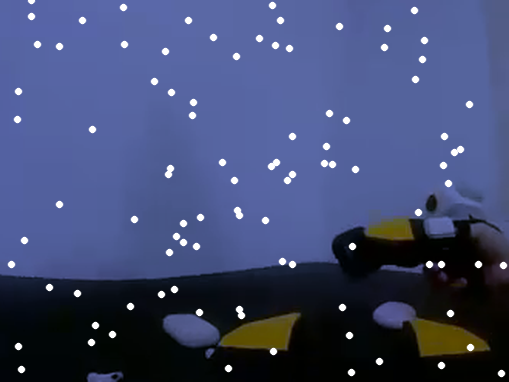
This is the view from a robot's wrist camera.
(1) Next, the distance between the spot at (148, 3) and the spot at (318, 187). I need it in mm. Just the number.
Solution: 687
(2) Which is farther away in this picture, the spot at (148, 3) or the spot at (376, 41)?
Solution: spot at (376, 41)
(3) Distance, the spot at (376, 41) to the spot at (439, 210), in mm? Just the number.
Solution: 801
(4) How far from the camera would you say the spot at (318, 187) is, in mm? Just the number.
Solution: 961
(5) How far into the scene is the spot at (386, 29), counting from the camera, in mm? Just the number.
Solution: 914
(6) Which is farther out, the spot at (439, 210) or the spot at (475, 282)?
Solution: spot at (439, 210)
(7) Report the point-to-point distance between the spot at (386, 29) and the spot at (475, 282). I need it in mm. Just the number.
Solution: 909
